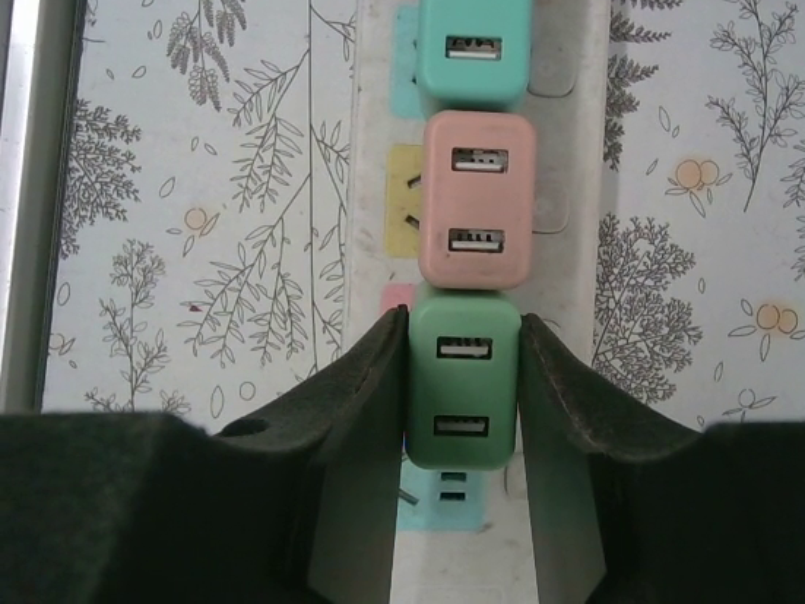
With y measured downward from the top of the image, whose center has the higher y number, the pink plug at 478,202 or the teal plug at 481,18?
the pink plug
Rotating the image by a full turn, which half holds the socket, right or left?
right
